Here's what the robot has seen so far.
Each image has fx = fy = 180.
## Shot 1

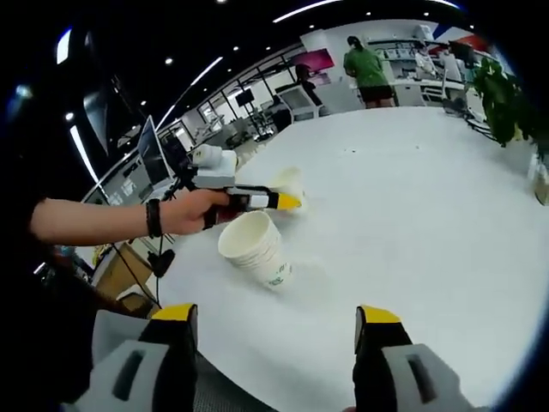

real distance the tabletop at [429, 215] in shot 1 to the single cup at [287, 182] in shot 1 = 10.5 in
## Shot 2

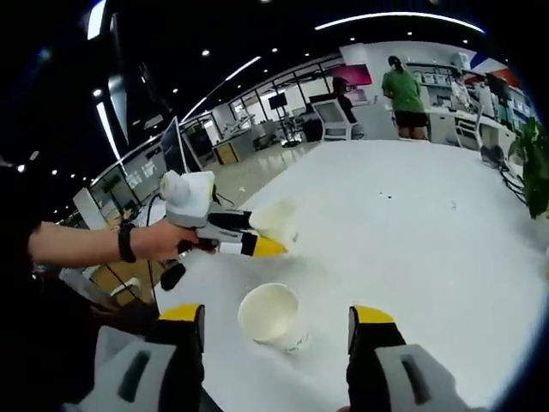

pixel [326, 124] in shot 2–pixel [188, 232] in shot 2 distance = 88.5 in
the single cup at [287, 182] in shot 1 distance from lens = 12.9 in
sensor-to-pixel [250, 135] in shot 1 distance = 194.3 in
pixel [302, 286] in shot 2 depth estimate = 12.6 in
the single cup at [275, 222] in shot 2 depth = 10.7 in
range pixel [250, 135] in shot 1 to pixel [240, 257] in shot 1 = 213.9 in
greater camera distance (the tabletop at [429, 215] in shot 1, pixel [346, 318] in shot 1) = the tabletop at [429, 215] in shot 1
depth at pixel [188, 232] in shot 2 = 9.4 in
